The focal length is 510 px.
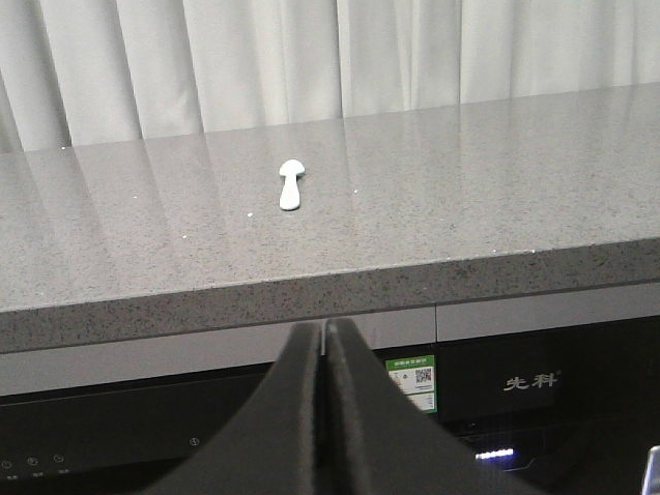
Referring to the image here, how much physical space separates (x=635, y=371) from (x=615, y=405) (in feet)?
0.135

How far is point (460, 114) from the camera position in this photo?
35.63 inches

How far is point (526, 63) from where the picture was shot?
0.988 metres

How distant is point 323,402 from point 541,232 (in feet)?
1.247

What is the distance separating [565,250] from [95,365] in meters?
0.399

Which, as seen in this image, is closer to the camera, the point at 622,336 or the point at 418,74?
the point at 622,336

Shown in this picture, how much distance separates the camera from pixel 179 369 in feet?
1.482

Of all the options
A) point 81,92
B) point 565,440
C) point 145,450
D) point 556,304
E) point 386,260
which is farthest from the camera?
point 81,92

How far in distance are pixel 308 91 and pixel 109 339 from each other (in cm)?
67.7

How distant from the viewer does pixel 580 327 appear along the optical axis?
0.467 metres

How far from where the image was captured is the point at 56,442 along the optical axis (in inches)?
18.63

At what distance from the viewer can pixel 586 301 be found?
0.451 meters

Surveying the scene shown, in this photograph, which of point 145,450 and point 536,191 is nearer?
point 145,450

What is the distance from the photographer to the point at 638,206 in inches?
18.61

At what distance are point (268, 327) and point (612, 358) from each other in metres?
0.315

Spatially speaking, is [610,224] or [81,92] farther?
[81,92]

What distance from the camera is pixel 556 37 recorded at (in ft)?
3.188

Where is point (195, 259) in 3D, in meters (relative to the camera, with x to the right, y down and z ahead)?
(-0.121, 0.011, 0.460)

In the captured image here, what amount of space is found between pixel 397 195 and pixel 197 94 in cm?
56.8

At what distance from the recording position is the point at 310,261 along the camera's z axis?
43.5 centimetres

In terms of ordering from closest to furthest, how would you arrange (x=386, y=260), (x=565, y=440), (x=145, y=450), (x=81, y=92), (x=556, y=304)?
(x=386, y=260)
(x=556, y=304)
(x=145, y=450)
(x=565, y=440)
(x=81, y=92)

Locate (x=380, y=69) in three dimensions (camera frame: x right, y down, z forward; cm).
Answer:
(9.6, -33.8, 96.7)

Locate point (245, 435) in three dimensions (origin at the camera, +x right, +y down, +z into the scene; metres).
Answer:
(-0.012, 0.026, 0.074)
